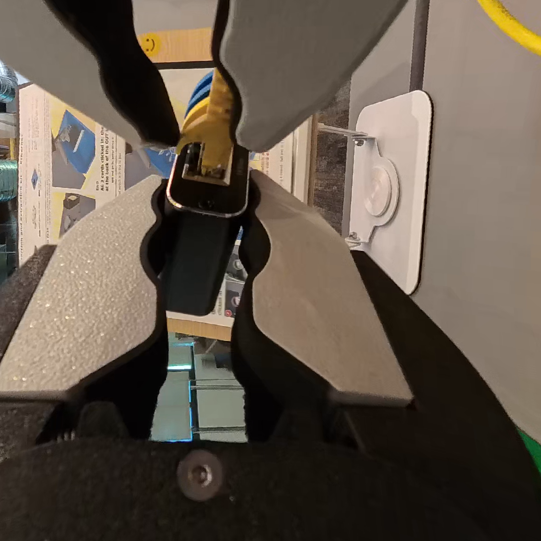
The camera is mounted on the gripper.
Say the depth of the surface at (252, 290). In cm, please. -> 8.4 cm
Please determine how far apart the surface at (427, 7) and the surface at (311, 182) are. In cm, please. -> 22.8 cm
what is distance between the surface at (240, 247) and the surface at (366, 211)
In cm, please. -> 45.9 cm
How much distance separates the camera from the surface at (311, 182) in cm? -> 38.7 cm
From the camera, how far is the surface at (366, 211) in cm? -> 54.0 cm
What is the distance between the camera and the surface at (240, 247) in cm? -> 10.8 cm
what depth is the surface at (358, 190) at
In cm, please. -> 56.0 cm
